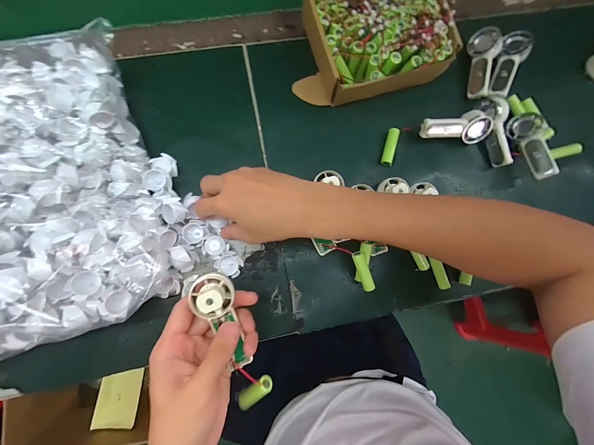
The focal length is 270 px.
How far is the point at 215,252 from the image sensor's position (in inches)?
12.88

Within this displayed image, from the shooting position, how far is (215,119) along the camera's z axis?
0.38 metres

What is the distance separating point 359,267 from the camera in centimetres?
32.3

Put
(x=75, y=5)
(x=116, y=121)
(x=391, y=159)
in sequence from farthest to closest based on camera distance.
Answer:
(x=75, y=5), (x=391, y=159), (x=116, y=121)

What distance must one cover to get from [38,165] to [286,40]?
33.4cm

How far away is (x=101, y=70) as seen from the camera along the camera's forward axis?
30.0 cm

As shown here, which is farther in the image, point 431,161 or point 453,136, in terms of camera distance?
point 431,161

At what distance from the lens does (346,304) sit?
34.8cm

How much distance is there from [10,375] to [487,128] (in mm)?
657

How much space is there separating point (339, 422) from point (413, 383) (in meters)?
0.15

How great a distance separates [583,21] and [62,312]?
797 mm

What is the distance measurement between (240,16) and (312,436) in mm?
576

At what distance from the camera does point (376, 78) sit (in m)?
0.33

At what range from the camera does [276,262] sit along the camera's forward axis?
0.35m

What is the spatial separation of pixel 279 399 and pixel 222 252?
1.027 feet

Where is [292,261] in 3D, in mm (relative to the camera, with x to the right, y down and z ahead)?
(-6, 50, 347)

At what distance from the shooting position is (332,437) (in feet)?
1.08

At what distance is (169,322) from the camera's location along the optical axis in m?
0.24

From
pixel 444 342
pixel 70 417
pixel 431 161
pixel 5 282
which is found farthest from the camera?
pixel 444 342

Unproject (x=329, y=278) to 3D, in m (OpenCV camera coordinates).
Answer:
(0.042, 0.073, 0.350)

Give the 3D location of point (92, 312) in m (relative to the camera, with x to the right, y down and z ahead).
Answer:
(-0.208, 0.092, 0.273)

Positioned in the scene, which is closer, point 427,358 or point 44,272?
point 44,272

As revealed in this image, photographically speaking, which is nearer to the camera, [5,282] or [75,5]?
[5,282]
